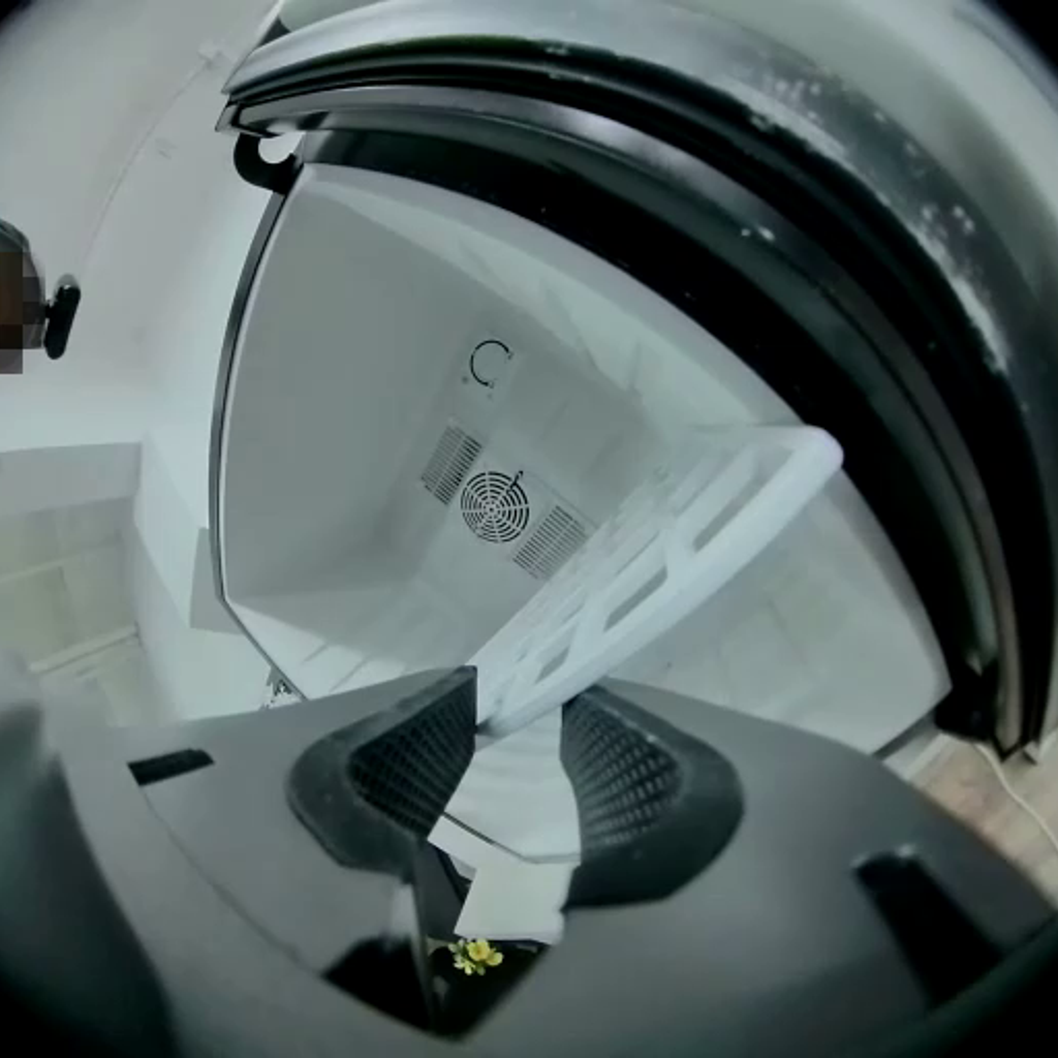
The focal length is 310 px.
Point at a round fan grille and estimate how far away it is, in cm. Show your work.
Position in the image: (494, 505)
Endpoints: (494, 472), (494, 542)
Apparent span = 542 - 472 = 70 px
Real span: about 7.8 cm
Depth = focal length * real span / apparent span = 310 * 7.8 / 70 = 34.5 cm
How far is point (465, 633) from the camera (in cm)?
39.4
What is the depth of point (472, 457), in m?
0.325
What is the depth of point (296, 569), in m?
0.304
